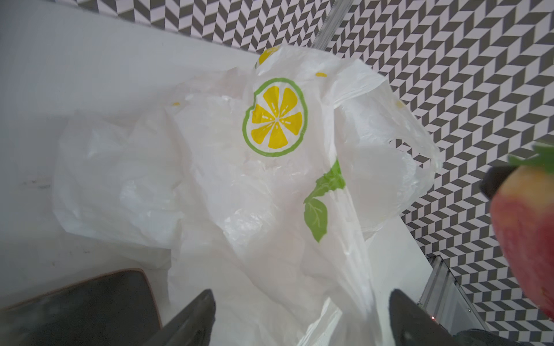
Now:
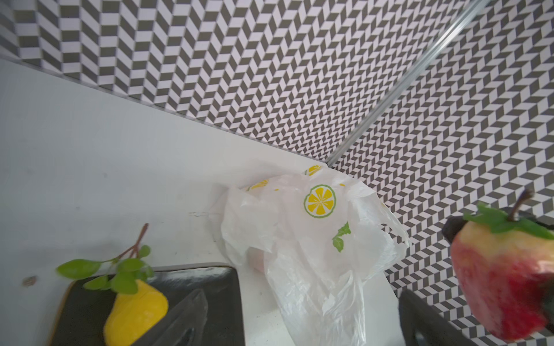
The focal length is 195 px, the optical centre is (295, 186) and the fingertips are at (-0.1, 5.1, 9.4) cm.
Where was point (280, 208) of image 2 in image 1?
[178, 147]
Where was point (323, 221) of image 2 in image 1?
[284, 161]
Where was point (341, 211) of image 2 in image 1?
[321, 134]
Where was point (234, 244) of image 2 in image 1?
[97, 238]
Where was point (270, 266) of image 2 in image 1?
[172, 282]
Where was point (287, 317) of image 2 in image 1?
out of view
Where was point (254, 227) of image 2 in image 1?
[118, 200]
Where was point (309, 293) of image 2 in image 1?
[266, 325]
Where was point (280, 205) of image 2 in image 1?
[177, 139]
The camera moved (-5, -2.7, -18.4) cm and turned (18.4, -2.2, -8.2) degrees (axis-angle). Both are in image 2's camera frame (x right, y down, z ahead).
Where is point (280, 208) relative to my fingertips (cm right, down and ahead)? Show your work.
In image 1: (178, 147)
Lens distortion: small
With the camera's turn undone = (178, 147) rotated by (-18.4, 2.2, 8.2) degrees = (193, 195)
Disparity in x = 193 - 280 = -87 px
Pixels from centre = 193 - 295 = -102 px
Depth = (focal length * move right - pixels from centre * move ahead) / disparity = (195 * (-5) - (-102) * (-18.4)) / (-87) = (-975 - 1876.8) / (-87) = -2851.8 / (-87) = 32.8 cm
Right of the camera ~ -2.6 cm
Down from the camera ~ 3.5 cm
From the fingertips = (right, down, depth) - fingertips = (-2.6, 3.5, 32.8) - (-0.1, 5.1, 9.4) = (-2.5, -1.6, 23.4) cm
Between the fingers? no
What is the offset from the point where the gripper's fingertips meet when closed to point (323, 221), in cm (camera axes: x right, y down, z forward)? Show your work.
In image 1: (284, 161)
Lens distortion: small
With the camera's turn undone = (284, 161) rotated by (-18.4, 2.2, 8.2) degrees = (291, 223)
Disparity in x = 291 - 323 = -32 px
Pixels from centre = 291 - 295 = -4 px
Depth = (focal length * move right - pixels from centre * move ahead) / disparity = (195 * (-5) - (-4) * (-18.4)) / (-32) = (-975 - 73.6) / (-32) = -1048.6 / (-32) = 32.8 cm
Right of the camera ~ 4.8 cm
Down from the camera ~ 5.4 cm
From the fingertips = (right, down, depth) - fingertips = (4.8, 5.4, 32.8) - (-0.1, 5.1, 9.4) = (4.9, 0.3, 23.4) cm
Between the fingers? no
